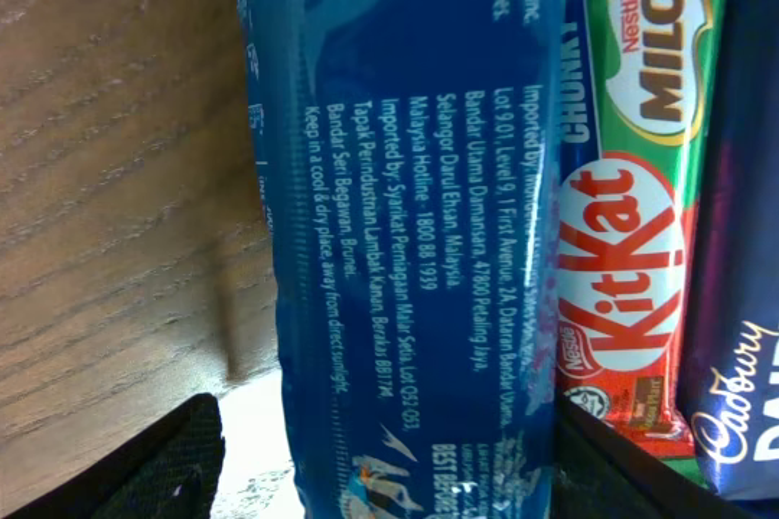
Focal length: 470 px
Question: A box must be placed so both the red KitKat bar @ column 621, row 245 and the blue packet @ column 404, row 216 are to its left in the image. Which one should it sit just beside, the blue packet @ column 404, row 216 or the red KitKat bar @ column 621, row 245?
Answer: the red KitKat bar

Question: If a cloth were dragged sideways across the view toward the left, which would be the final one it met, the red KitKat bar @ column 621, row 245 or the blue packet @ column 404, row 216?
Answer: the blue packet

